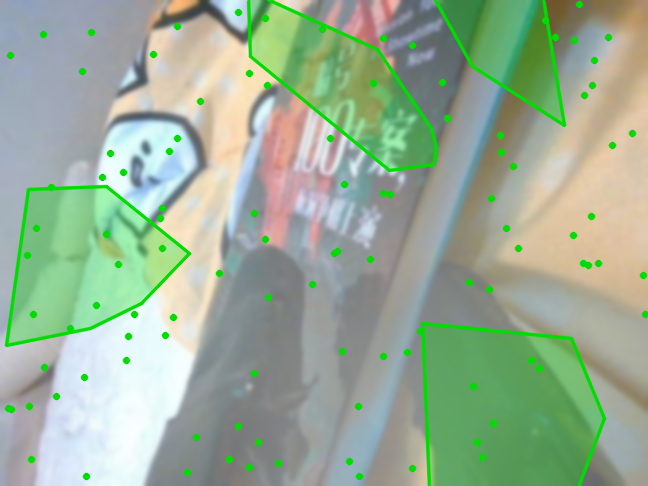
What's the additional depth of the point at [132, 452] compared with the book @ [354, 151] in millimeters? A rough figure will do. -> 263
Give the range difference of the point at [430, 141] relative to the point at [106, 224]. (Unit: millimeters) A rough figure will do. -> -238
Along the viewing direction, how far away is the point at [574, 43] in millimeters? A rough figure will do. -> 84
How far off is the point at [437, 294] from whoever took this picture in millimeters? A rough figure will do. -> 84
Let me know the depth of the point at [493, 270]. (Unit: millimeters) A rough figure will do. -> 89
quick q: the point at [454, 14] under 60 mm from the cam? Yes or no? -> No
